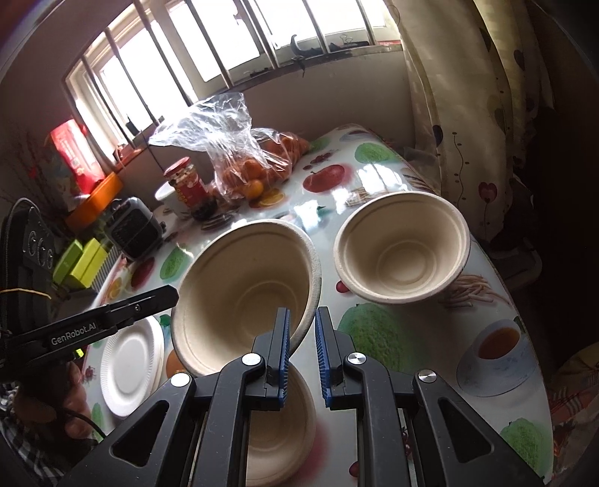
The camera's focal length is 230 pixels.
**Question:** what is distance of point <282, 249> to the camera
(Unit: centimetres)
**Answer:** 18cm

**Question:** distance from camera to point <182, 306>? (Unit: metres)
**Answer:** 0.17m

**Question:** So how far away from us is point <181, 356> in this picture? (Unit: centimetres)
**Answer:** 14cm

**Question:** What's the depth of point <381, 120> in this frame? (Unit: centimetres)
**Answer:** 56cm

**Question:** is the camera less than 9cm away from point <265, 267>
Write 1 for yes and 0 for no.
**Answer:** 0

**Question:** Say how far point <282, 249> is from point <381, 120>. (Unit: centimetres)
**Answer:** 59cm

